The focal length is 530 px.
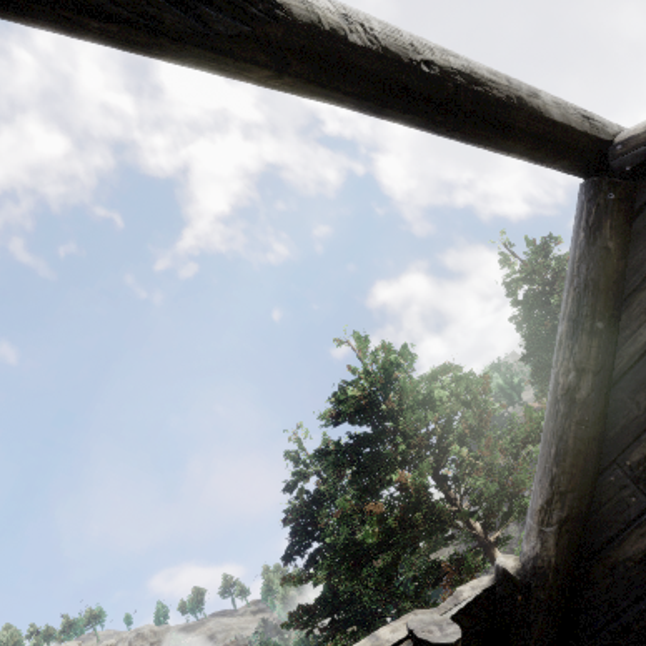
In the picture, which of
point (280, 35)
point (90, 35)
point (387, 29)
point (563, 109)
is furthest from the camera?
point (563, 109)

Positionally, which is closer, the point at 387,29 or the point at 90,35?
the point at 90,35

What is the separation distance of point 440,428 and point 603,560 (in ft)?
23.7

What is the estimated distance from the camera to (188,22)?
174 cm

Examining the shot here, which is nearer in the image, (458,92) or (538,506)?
(458,92)

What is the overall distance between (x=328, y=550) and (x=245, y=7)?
19.8m

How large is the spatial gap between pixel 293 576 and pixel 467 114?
19.0m

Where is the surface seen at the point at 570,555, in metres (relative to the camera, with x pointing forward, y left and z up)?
(3.58, -1.59, -1.45)

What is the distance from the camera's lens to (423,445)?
33.8 ft

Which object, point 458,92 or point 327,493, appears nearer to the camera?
point 458,92

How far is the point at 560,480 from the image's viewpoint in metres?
3.53

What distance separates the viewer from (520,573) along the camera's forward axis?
147 inches

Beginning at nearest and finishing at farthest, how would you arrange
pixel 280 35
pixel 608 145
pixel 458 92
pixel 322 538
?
pixel 280 35 → pixel 458 92 → pixel 608 145 → pixel 322 538

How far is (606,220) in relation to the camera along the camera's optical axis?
3.31 meters

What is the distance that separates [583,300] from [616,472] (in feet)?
3.56

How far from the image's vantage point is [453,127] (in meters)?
2.61

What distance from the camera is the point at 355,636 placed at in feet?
60.2

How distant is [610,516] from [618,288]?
143 centimetres

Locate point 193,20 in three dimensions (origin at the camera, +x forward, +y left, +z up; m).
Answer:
(1.74, 0.45, 1.05)

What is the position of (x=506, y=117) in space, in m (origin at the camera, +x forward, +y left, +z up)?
(2.70, -1.00, 1.12)

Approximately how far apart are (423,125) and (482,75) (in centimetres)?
40

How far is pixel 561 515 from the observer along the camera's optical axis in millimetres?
3547

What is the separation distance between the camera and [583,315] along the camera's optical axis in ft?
11.2
